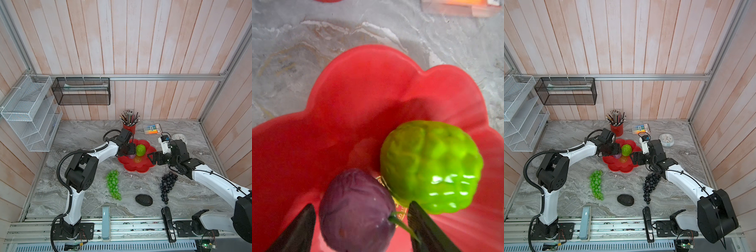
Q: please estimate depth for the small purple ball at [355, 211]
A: Depth: 8.3 cm.
